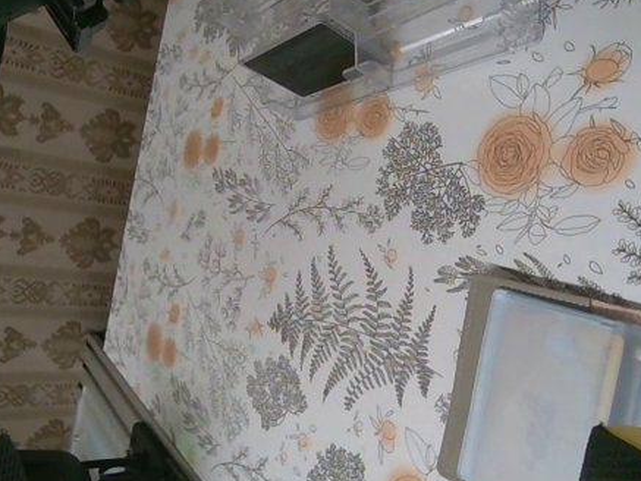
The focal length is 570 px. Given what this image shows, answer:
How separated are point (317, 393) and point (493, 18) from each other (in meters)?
0.248

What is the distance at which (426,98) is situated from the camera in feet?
1.082

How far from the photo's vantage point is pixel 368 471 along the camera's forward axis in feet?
1.103

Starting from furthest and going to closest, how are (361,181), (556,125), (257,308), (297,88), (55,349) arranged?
(55,349), (257,308), (297,88), (361,181), (556,125)

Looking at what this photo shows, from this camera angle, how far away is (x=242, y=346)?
0.456 metres

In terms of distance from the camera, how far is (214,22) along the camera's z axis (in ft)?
1.808

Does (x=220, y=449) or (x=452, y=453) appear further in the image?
(x=220, y=449)

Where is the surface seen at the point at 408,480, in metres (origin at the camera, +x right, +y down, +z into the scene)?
(0.048, 0.130, 0.312)

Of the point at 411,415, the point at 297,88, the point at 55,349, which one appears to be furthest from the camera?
the point at 55,349

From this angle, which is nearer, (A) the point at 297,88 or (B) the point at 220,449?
(A) the point at 297,88

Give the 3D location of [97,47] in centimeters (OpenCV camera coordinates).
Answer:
(-27.2, -23.5, 68.3)

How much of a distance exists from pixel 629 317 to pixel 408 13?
21.6cm

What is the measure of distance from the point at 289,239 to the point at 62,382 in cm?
50.0

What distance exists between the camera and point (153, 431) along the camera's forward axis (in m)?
0.568

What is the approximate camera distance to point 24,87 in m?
0.643

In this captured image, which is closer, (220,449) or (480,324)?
(480,324)

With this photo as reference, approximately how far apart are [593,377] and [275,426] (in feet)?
0.795

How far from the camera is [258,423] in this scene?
427 millimetres

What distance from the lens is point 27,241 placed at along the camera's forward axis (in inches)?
26.96

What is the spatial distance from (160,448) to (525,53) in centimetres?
46.3

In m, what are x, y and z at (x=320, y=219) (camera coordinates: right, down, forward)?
(0.000, -0.015, 0.394)

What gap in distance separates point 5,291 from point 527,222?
0.636m

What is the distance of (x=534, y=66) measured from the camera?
27.8cm
